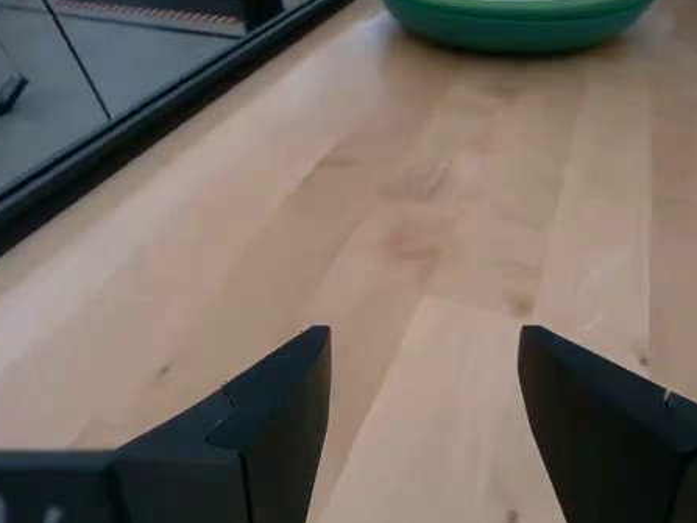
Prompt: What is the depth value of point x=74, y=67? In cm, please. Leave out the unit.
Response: 308.8

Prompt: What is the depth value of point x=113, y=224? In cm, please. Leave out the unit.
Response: 28.6

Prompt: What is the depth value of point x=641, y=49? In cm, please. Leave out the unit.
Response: 41.9

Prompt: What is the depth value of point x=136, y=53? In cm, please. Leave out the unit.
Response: 309.4

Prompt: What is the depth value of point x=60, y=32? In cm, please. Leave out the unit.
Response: 342.7

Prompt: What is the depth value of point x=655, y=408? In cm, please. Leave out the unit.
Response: 6.5

